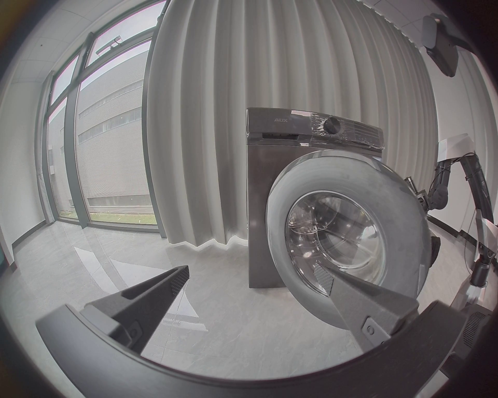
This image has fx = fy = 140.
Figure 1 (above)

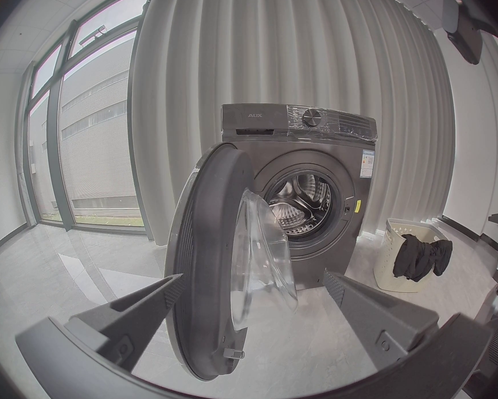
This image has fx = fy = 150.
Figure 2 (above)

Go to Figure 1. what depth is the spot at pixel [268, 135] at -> 41.4 centimeters
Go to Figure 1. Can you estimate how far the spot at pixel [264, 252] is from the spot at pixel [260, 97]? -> 90.7 centimeters
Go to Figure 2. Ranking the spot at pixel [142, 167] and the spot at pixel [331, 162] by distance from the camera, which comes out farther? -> the spot at pixel [142, 167]
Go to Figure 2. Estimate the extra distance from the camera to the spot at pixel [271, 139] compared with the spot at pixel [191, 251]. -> 33.6 centimeters
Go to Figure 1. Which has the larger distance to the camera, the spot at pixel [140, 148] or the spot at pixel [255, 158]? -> the spot at pixel [140, 148]
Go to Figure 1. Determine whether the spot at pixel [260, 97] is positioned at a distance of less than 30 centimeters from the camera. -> nope
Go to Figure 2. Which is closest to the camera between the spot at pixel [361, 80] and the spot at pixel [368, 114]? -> the spot at pixel [361, 80]
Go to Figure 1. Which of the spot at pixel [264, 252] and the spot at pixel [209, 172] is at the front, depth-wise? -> the spot at pixel [264, 252]
